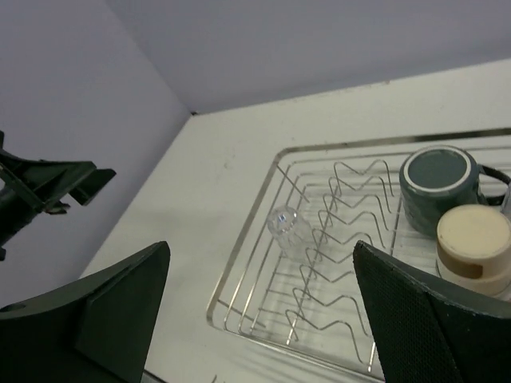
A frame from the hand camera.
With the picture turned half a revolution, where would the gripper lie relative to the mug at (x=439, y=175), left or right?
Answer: right
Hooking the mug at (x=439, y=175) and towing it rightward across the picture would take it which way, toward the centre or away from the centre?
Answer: away from the centre
